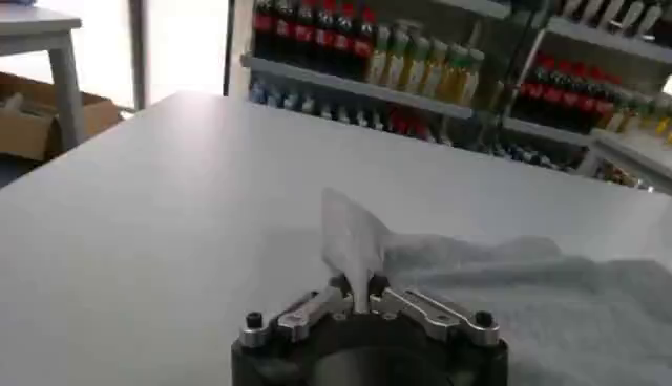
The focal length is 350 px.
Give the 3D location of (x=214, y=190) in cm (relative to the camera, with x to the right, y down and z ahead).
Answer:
(-11.4, -0.7, 32.2)

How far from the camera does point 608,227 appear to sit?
0.46 meters

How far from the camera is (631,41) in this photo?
1246 millimetres

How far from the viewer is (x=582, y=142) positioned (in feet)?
4.39

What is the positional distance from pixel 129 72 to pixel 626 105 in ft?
7.70

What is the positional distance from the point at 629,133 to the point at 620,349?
47.71 inches

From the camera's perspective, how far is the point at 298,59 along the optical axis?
1.26 meters

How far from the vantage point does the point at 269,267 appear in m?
0.25

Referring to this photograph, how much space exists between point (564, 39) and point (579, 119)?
397 mm

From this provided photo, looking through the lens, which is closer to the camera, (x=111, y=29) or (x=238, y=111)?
(x=238, y=111)

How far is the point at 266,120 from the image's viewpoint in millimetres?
519

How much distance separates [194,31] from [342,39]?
996 millimetres

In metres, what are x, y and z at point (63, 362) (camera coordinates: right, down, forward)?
(-0.130, 0.079, 0.164)

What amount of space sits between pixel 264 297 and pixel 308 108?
116.7 cm

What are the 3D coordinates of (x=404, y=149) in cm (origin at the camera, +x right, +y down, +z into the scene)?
(10.6, -7.5, 54.2)

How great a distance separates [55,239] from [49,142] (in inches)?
66.74

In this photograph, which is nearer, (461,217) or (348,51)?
(461,217)

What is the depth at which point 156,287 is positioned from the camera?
0.21m

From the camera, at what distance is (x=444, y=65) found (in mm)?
1264

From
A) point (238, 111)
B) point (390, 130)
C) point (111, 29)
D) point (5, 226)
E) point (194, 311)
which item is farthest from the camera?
point (111, 29)

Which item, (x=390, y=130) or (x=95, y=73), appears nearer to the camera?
(x=390, y=130)

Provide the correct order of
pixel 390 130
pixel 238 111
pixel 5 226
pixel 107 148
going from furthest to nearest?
1. pixel 390 130
2. pixel 238 111
3. pixel 107 148
4. pixel 5 226

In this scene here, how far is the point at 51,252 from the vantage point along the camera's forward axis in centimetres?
21.8
